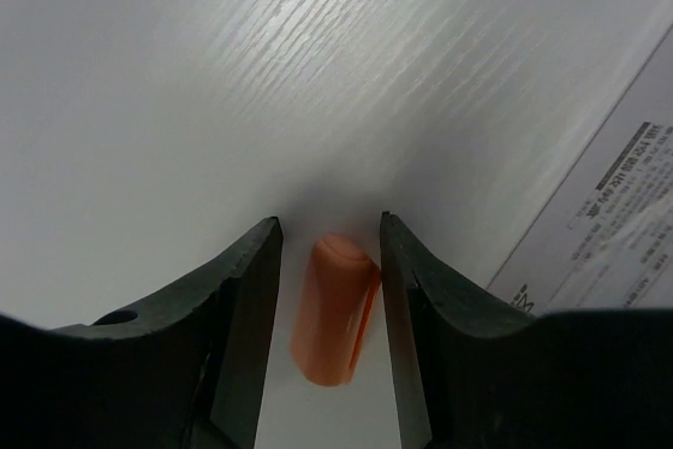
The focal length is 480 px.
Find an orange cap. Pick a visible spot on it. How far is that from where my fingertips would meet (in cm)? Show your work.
Where the fingertips would meet: pixel (329, 227), depth ≈ 14.9 cm
Orange cap: pixel (341, 282), depth ≈ 13.4 cm
Forward = object depth − fingertip depth = 13.4 − 14.9 = -1.5 cm
Right of the fingertips ≈ 0.4 cm
Down from the fingertips ≈ 1.3 cm
Straight-line distance = √(forward² + right² + down²) = √((-1.5)² + 0.4² + 1.3²) = 2.0 cm
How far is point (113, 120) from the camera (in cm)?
14.4
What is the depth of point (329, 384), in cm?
14.0
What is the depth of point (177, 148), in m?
0.146
